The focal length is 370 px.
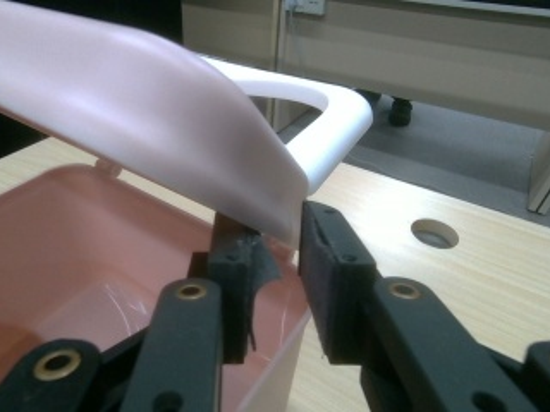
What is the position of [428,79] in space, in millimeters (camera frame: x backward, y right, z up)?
(-1537, 604, 501)

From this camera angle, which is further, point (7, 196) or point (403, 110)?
point (403, 110)

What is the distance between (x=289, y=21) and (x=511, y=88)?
906mm

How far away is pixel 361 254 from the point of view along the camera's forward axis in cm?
7.8

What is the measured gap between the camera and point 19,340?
0.28 m

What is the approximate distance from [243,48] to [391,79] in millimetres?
690

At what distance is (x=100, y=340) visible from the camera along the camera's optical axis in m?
0.29

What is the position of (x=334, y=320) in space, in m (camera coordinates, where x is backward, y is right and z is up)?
(-0.078, 0.012, -0.023)

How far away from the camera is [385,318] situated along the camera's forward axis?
65 mm

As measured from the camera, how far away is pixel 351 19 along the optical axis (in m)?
1.54

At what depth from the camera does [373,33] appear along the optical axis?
1.53 metres

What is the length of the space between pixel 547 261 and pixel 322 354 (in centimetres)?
27.7

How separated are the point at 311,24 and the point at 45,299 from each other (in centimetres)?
161.8

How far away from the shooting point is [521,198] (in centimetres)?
161.3

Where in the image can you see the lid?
(90,95)

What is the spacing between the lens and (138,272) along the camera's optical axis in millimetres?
320

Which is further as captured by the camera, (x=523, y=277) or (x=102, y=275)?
(x=523, y=277)

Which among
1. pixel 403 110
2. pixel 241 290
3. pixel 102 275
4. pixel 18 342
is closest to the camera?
pixel 241 290
